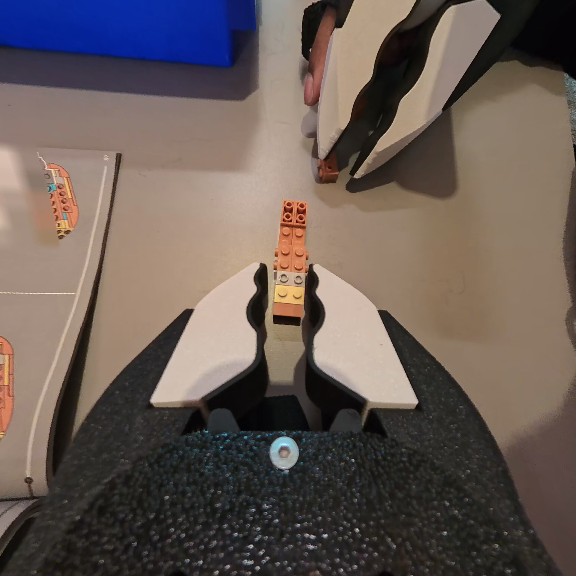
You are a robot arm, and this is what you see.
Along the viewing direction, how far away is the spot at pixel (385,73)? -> 7.7 inches
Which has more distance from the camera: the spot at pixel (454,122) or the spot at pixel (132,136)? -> The spot at pixel (454,122)
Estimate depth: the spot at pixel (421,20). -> 5.4 inches
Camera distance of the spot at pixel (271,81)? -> 7.3 inches
